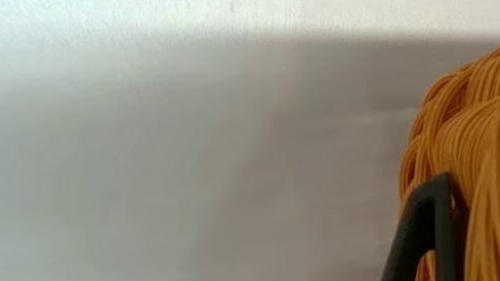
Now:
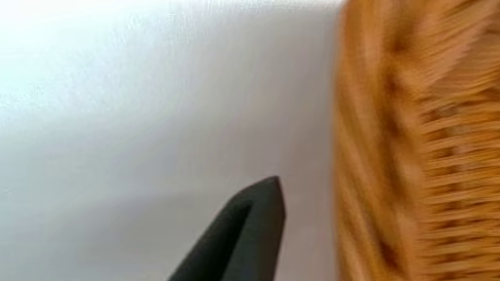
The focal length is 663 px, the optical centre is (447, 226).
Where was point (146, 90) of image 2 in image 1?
[110, 19]
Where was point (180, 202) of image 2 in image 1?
[155, 155]
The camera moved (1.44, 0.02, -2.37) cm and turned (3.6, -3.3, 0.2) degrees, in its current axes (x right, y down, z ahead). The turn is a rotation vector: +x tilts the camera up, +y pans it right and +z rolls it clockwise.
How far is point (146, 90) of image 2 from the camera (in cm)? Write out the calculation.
Match in image 1: (110, 19)
Lens distortion: small
Without the rotation = (110, 19) rotated by (-3.6, 3.3, -0.2) degrees = (161, 70)
Parallax in y = 70 - 90 = -20 px
Pixels from centre = 70 - 226 = -156 px
Depth = (focal length · move down - pixels from centre · move ahead) / parallax = (663 · 0.02 - (-156) · (-2.37)) / (-20) = (13.26 - 369.72) / (-20) = -356.46 / (-20) = 17.8 cm
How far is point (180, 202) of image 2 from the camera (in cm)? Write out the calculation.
Match in image 1: (155, 155)
Lens distortion: small
Without the rotation = (155, 155) rotated by (-3.6, 3.3, -0.2) degrees = (201, 199)
Parallax in x = 201 - 180 = 21 px
Pixels from centre = 201 - 447 = -246 px
Depth = (focal length · move right - pixels from centre · move ahead) / parallax = (663 · 1.44 - (-246) · (-2.37)) / 21 = (954.72 - 583.02) / 21 = 371.7 / 21 = 17.7 cm
